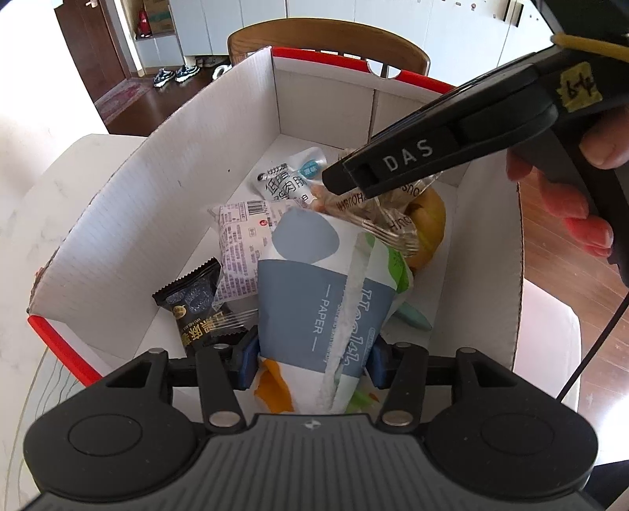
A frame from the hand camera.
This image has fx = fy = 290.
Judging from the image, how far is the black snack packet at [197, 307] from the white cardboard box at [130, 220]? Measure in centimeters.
6.8 cm.
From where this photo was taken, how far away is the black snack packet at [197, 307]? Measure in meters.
0.165 m.
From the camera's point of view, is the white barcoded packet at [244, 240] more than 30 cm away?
No.
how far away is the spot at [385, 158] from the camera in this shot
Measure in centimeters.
9.4 cm.
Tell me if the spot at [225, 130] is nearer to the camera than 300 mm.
Yes.
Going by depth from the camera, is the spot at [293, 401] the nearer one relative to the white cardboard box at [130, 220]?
Yes.
